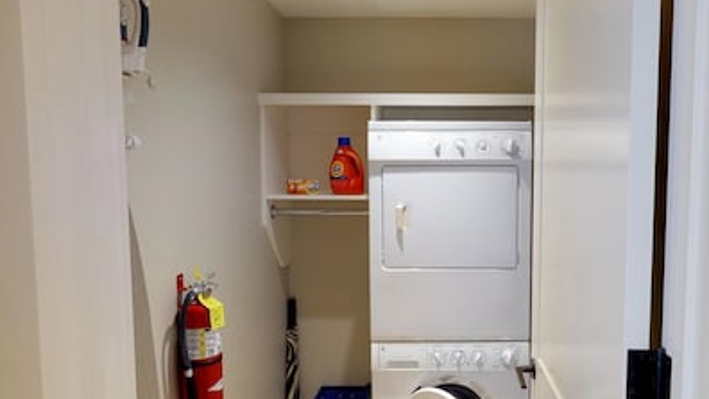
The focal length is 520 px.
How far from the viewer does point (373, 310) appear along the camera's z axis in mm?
2165

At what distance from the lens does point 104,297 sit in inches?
30.0

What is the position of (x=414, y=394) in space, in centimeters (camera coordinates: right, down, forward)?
(24, 78, 204)

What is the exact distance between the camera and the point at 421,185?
213 centimetres

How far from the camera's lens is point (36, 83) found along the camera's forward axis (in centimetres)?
68

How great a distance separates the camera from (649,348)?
2.25ft

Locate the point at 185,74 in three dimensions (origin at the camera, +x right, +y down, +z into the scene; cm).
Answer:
(-53, -40, 181)

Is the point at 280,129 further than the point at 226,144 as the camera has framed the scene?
Yes

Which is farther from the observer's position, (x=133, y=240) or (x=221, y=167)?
(x=221, y=167)

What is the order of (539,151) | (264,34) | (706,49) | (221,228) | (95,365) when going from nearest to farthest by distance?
(706,49), (95,365), (539,151), (221,228), (264,34)

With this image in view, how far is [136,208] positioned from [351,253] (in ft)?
5.00

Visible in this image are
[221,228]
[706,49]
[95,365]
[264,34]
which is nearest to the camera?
[706,49]

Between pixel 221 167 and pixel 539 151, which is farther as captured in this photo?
pixel 221 167

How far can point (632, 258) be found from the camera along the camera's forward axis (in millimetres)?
685

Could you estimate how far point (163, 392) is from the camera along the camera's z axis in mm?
1628

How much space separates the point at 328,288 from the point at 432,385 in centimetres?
102

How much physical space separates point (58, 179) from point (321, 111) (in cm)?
220

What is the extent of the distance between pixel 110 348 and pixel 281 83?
7.46ft

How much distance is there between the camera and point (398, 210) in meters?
2.14

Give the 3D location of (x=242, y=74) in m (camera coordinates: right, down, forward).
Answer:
(-0.45, -0.53, 2.32)

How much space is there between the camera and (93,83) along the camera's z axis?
2.43 feet

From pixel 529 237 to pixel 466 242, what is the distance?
26cm

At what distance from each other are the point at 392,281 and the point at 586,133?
1324 millimetres
